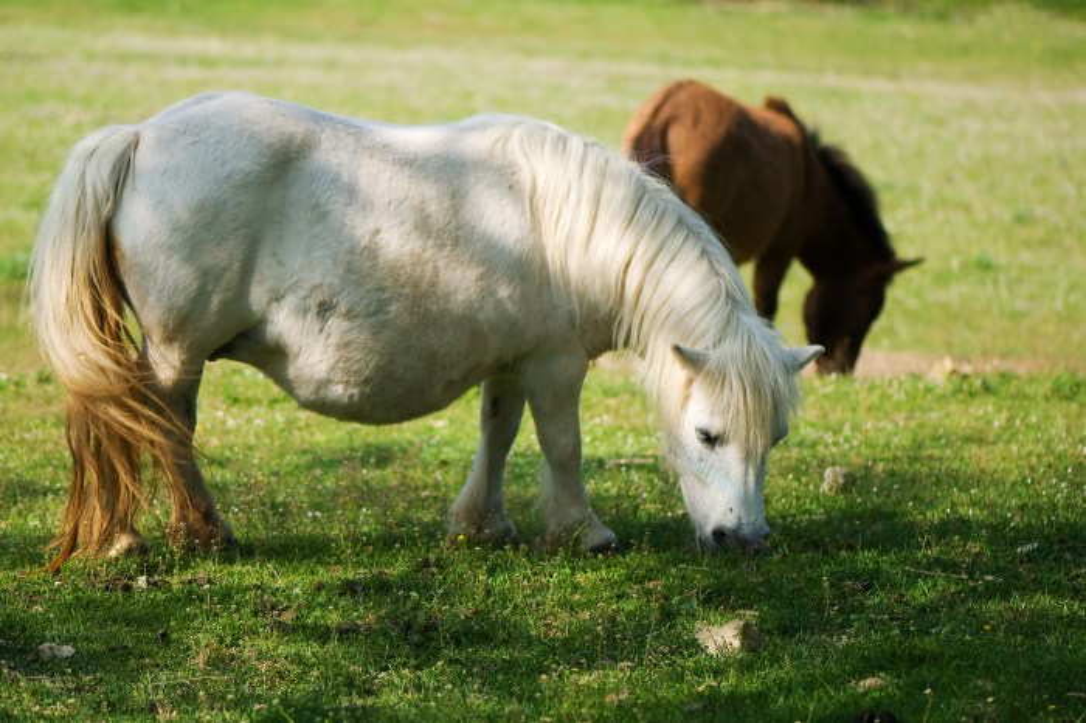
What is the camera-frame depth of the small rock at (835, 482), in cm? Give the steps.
Edge pixels: (821, 480), (853, 480)
Actual span parallel to the image plane ≈ 19.0 cm
Span in pixels = 853 - 821 = 32 px
Focal length ≈ 2810 px
Distance from the camera = focal length × actual span / span in pixels = 2810 × 19.0 / 32 = 1668.4 cm
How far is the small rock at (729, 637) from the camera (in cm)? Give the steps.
Edge pixels: (697, 642), (761, 632)
Actual span parallel to the image plane ≈ 26.1 cm
Span in pixels = √((761 - 697)² + (642 - 632)²) = 65 px
Distance from the camera = focal length × actual span / span in pixels = 2810 × 26.1 / 65 = 1128.3 cm
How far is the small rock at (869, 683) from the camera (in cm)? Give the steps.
Edge pixels: (854, 687), (885, 680)
Actual span parallel to the image plane ≈ 12.0 cm
Span in pixels = √((885 - 854)² + (687 - 680)²) = 32 px
Distance from the camera = focal length × actual span / span in pixels = 2810 × 12.0 / 32 = 1053.8 cm
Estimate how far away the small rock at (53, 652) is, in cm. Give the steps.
Edge pixels: (36, 652), (75, 648)
Actual span parallel to the image plane ≈ 15.2 cm
Span in pixels = √((75 - 36)² + (652 - 648)²) = 39 px
Distance from the camera = focal length × actual span / span in pixels = 2810 × 15.2 / 39 = 1095.2 cm
